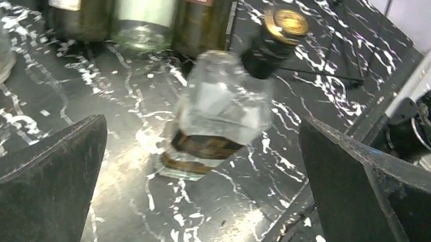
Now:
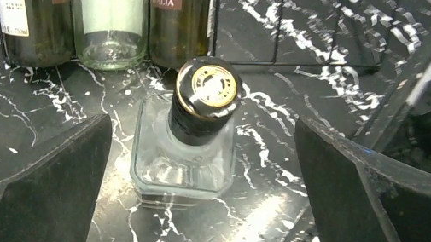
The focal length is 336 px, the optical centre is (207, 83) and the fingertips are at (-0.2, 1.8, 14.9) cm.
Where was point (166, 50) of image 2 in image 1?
[191, 40]
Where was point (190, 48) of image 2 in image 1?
[213, 40]
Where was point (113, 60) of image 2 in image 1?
[143, 42]
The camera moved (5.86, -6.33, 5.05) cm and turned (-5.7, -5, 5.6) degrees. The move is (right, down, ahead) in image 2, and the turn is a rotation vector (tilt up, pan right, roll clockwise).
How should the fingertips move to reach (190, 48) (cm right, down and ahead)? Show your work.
Match in image 1: (213, 40)
Lens distortion: small
With the camera's turn undone = (213, 40) rotated by (5.7, 5, -5.6) degrees = (237, 3)
Disparity in x = 237 − 190 = 47 px
Pixels from centre = 237 − 207 = 30 px
Depth = (focal length × move right − pixels from centre × move ahead) / disparity = (336 × 5.86 − 30 × 5.05) / 47 = (1968.96 − 151.5) / 47 = 1817.46 / 47 = 38.7 cm
Right of the camera = (x − centre x) × depth / focal length = (190 − 207) × 38.7 / 336 = -2.0 cm
Down from the camera = (y − centre y) × depth / focal length = (48 − 83) × 38.7 / 336 = -4.0 cm
Offset = (right, down, depth) − fingertips = (-2.0, -4.0, 38.7) − (-0.2, 1.8, 14.9) = (-1.8, -5.8, 23.8) cm
Between the fingers? no
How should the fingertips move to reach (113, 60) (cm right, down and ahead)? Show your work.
Match in image 1: (143, 42)
Lens distortion: small
With the camera's turn undone = (143, 42) rotated by (5.7, 5, -5.6) degrees = (167, 13)
Disparity in x = 167 − 113 = 54 px
Pixels from centre = 167 − 207 = -40 px
Depth = (focal length × move right − pixels from centre × move ahead) / disparity = (336 × 5.86 − (-40) × 5.05) / 54 = (1968.96 − (-202)) / 54 = 2170.96 / 54 = 40.2 cm
Right of the camera = (x − centre x) × depth / focal length = (113 − 207) × 40.2 / 336 = -11.2 cm
Down from the camera = (y − centre y) × depth / focal length = (60 − 83) × 40.2 / 336 = -2.8 cm
Offset = (right, down, depth) − fingertips = (-11.2, -2.8, 40.2) − (-0.2, 1.8, 14.9) = (-11.0, -4.6, 25.3) cm
Between the fingers? no
